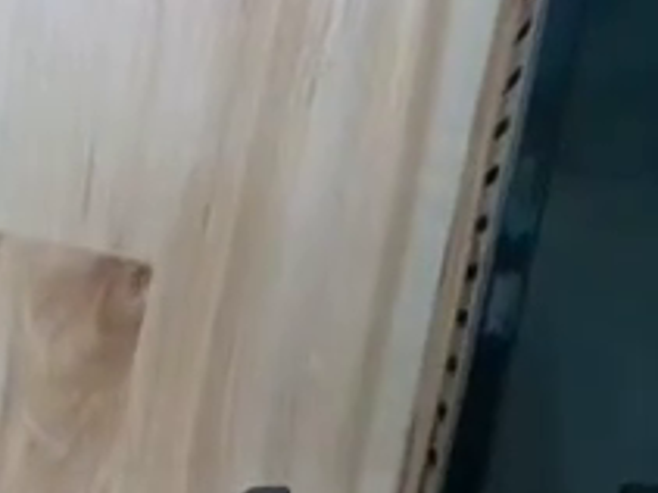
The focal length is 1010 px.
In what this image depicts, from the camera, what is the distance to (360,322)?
160 millimetres

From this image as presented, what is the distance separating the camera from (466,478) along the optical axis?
0.111m

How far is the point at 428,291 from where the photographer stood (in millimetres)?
162

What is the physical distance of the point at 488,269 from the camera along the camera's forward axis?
0.375ft

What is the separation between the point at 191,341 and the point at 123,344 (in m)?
0.010

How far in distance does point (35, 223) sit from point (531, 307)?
78mm

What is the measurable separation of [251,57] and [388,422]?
0.060 m

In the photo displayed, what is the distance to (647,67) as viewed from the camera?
0.543ft

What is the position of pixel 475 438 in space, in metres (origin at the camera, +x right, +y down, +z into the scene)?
(0.016, 0.022, 0.111)

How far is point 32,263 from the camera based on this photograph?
152 mm

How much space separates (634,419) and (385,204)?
2.19 inches

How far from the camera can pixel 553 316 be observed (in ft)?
0.537

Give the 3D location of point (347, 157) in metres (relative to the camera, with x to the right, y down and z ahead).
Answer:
(0.003, -0.013, 0.160)

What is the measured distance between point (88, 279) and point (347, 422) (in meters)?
0.046

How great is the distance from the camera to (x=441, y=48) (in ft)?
0.531

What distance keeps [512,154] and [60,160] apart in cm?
7.1

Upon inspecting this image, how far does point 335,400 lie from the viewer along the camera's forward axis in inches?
6.27

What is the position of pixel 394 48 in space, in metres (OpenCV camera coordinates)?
(0.010, -0.030, 0.161)
